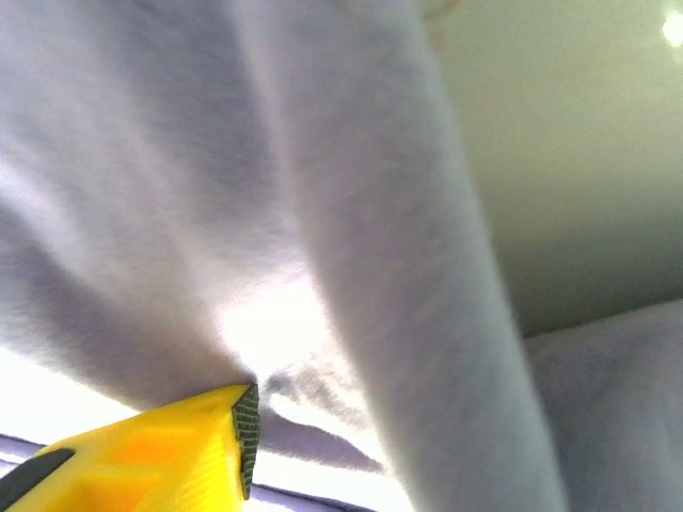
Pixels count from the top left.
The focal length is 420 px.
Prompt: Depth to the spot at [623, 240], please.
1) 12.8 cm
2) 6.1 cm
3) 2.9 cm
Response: 2

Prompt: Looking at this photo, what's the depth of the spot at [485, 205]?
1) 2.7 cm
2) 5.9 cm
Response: 2

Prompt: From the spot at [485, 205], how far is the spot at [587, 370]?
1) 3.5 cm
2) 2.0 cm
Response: 1

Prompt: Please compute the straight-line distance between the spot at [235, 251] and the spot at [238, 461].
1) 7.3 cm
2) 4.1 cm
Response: 2

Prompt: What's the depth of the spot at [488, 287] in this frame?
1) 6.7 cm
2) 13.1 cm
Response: 1

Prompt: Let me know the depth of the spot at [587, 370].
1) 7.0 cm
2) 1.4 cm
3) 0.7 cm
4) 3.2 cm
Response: 1

